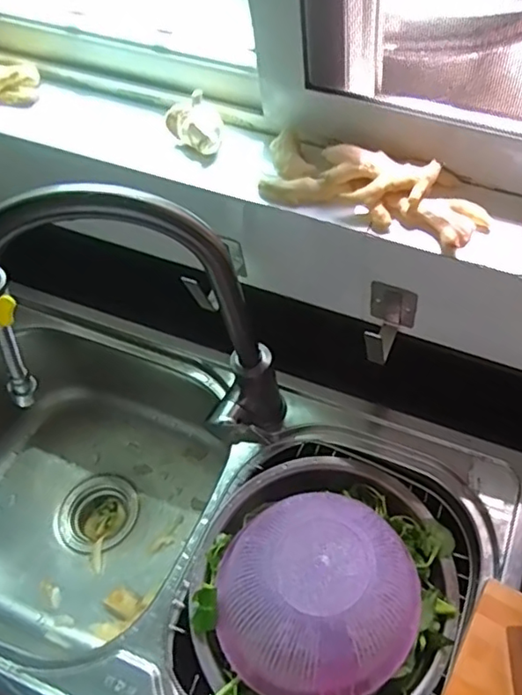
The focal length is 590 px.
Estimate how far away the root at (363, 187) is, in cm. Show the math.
Opposite edges: (271, 157), (491, 221)
Physical size ≈ 21.9 cm
Apparent size = √((491 - 271)² + (221 - 157)²) = 229 px
Depth = focal length · physical size / apparent size = 590 · 21.9 / 229 = 56.4 cm
